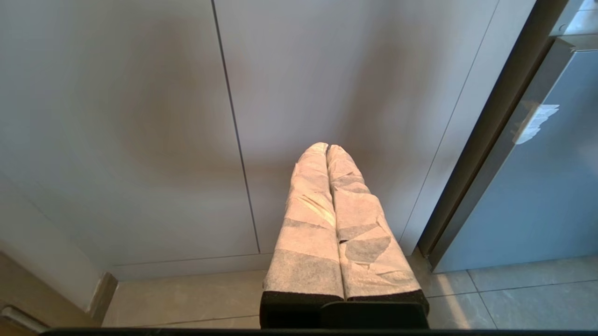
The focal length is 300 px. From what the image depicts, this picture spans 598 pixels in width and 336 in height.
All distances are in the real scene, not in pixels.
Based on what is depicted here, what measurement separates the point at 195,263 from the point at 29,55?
0.68 meters

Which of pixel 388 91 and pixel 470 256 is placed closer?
pixel 388 91

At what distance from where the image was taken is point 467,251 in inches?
36.00

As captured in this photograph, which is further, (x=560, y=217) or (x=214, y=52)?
(x=560, y=217)

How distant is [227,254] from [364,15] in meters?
0.75

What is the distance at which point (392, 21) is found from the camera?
490mm

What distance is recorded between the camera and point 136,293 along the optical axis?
0.95 meters

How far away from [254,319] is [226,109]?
64.9 centimetres

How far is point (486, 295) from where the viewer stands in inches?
38.57

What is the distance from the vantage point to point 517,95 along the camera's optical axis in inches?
23.47

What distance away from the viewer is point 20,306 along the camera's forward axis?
2.072 ft

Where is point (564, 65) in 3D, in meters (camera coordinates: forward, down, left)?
(0.492, -0.175, -0.433)

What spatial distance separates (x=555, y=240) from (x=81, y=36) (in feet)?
4.20

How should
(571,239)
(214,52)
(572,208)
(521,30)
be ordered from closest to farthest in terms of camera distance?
(214,52)
(521,30)
(572,208)
(571,239)

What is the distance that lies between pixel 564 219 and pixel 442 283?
39.2 centimetres

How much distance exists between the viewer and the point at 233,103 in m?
0.56

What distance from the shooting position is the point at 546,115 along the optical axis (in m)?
0.56

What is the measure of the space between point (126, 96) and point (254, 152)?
25.8 centimetres

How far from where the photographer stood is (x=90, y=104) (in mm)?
525

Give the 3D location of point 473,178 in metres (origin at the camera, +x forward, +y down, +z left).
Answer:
(0.756, 0.017, -0.434)

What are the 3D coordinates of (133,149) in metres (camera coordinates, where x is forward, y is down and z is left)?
(0.606, -0.046, 0.333)

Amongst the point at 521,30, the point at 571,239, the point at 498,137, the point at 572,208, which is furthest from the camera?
the point at 571,239
